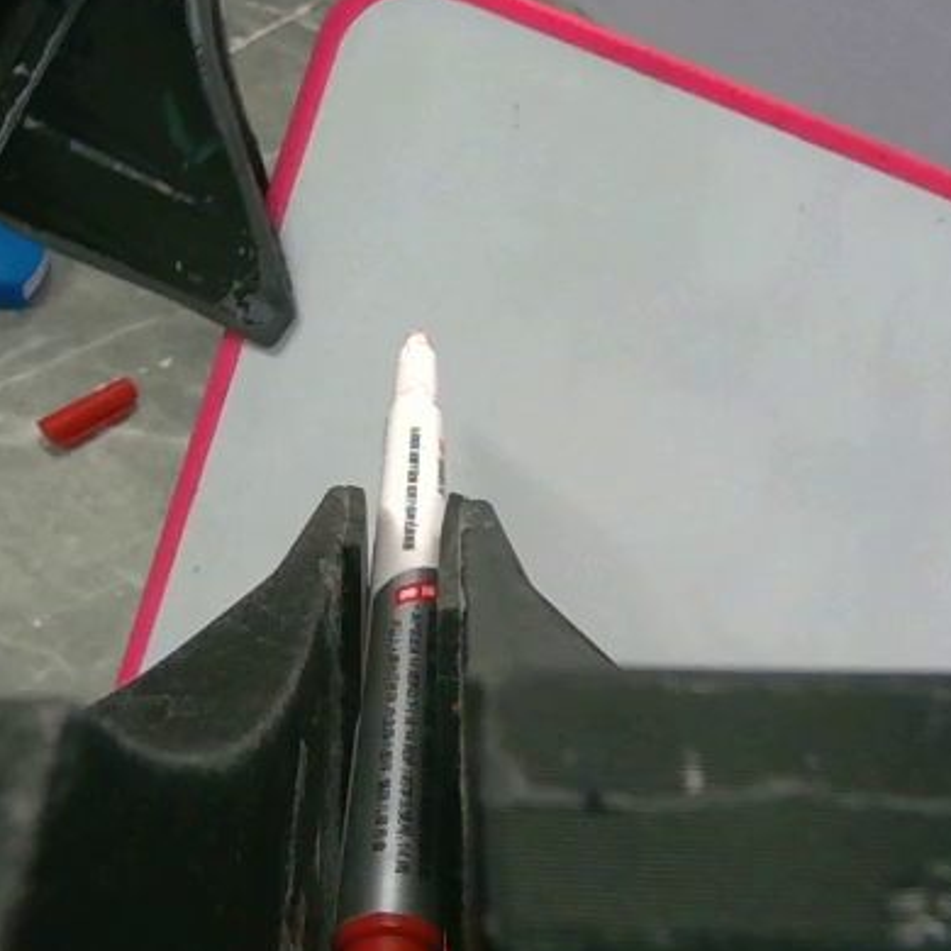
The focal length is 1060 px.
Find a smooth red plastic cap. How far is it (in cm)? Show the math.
Position in the image: (93, 410)
Opposite edges: (47, 438), (135, 392)
Size in the image = sqrt((135 - 47)**2 + (438 - 392)**2) = 99 px
Physical size ~ 4.0 cm
Depth = focal length * physical size / size in the image = 1060 * 4.0 / 99 = 42.8 cm
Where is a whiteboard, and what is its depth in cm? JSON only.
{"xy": [869, 432], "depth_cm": 26.5}
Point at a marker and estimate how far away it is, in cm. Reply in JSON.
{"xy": [386, 935], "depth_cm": 9.2}
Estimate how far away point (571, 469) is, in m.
0.281
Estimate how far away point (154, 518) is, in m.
0.433
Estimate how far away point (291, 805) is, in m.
0.075
